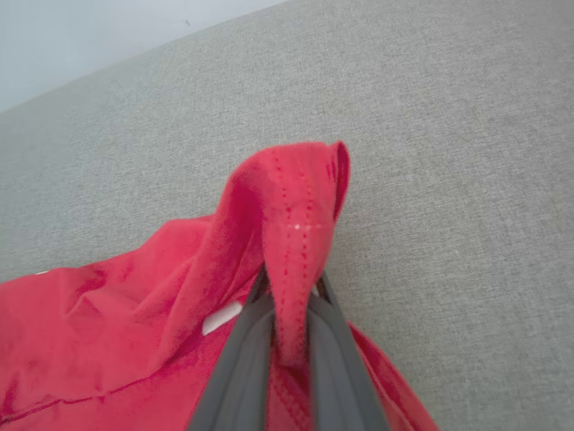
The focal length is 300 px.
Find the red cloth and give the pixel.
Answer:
[296,227]

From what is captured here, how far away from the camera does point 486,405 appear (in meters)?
0.118

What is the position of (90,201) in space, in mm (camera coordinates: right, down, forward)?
(-152, -11, 230)

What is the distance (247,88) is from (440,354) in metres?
0.223

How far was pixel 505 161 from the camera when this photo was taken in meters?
0.161

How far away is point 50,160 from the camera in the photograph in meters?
0.278

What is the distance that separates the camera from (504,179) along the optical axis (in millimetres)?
157

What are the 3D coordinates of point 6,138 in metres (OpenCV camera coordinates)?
(-0.323, -0.089, 0.343)

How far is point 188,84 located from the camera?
0.267 metres

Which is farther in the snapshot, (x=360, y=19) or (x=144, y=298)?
(x=360, y=19)

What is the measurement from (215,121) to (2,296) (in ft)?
0.613

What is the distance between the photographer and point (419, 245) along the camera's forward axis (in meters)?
0.152

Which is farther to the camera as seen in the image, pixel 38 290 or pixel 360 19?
pixel 360 19

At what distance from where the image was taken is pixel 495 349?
125 millimetres

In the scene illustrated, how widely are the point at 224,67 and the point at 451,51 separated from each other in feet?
0.584

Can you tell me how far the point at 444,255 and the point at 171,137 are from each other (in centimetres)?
20.9

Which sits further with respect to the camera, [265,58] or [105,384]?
[265,58]

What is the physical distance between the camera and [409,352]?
133 millimetres

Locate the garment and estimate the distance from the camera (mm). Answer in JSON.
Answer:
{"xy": [92, 340], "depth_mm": 166}
